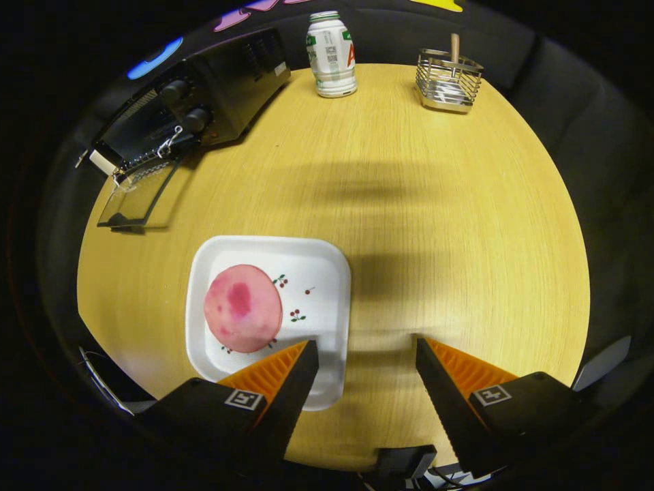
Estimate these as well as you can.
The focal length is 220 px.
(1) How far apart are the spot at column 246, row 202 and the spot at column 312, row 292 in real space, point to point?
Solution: 13.3 cm
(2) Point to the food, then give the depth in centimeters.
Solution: column 242, row 308, 18.8 cm
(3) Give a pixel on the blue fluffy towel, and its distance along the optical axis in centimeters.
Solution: Not in view
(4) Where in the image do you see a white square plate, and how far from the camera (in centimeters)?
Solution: column 320, row 286, 18.3 cm
